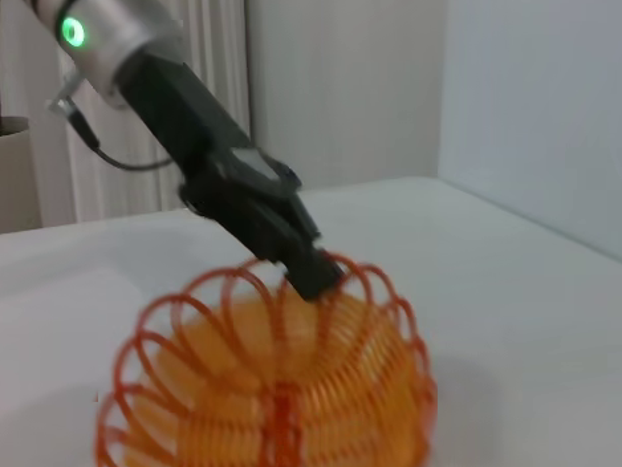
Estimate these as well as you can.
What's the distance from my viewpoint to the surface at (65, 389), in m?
0.47 metres
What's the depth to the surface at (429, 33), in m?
1.20 metres
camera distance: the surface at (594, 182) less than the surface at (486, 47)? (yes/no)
yes
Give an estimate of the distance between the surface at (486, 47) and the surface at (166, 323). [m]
0.42 metres
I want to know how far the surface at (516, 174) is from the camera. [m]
0.75 metres
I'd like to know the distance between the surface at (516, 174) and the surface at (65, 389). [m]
0.46 metres
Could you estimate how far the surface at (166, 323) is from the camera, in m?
0.54 metres
